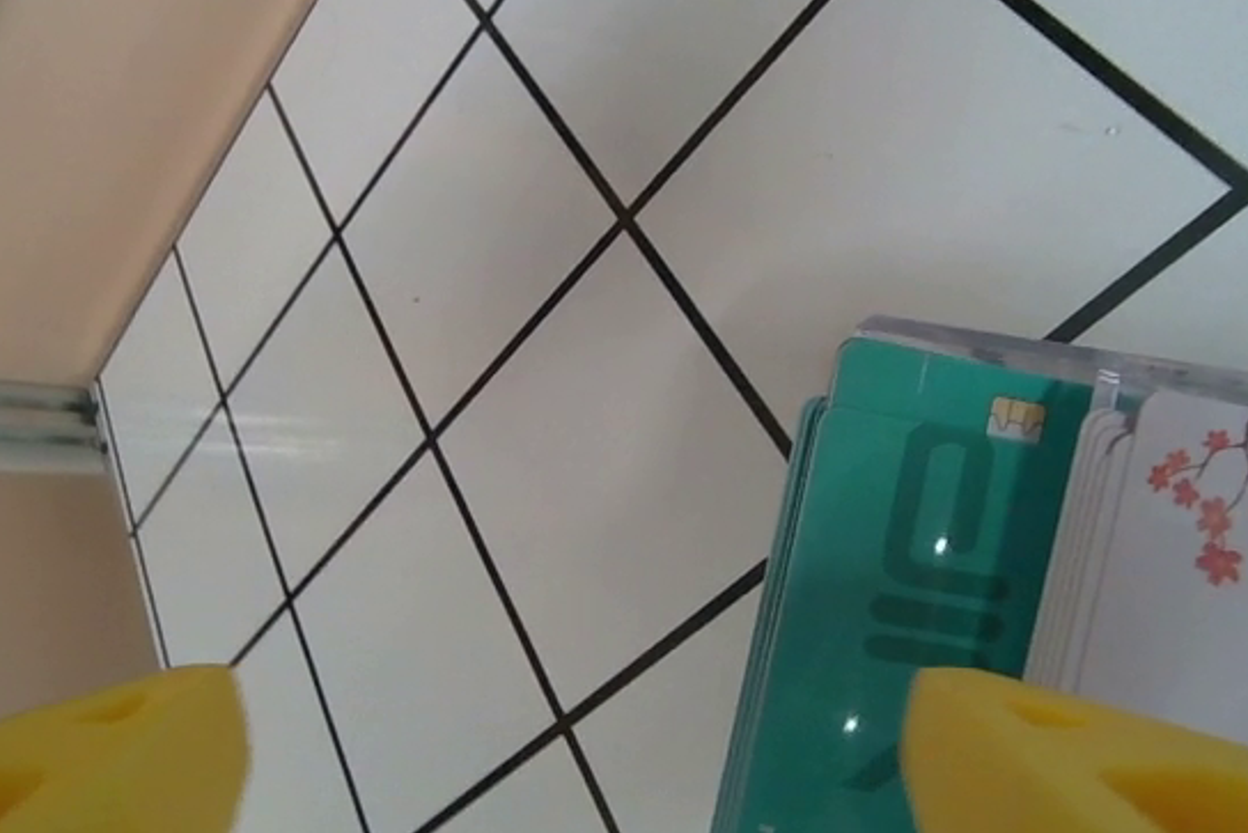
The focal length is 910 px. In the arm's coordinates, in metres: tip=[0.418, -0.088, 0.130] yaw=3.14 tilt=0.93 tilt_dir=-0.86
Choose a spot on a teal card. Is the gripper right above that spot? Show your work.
Teal card: pixel (907, 554)
Spot straight below the gripper: (809, 663)
Offset right in the picture ≈ 0.014 m
Offset up in the picture ≈ 0.016 m
Picture right, in the arm's axes = (cos(yaw), sin(yaw)) = (cos(3.14), sin(3.14)) = (-1.000, 0.002)
Picture up, in the arm's axes = (-sin(yaw), cos(yaw)) = (-0.002, -1.000)
Move = offset right × picture right + offset up × picture up = 0.014 × (-1.000, 0.002) + 0.016 × (-0.002, -1.000) = (-0.014, -0.016) m
Goal = tip + move = (0.418, -0.088) + (-0.014, -0.016) = (0.404, -0.104) m
Distance to move = √((-0.014)² + (-0.016)²) = 0.021 m
Lined up (within 0.02 m)? 0.021 ≥ 0.02, so no
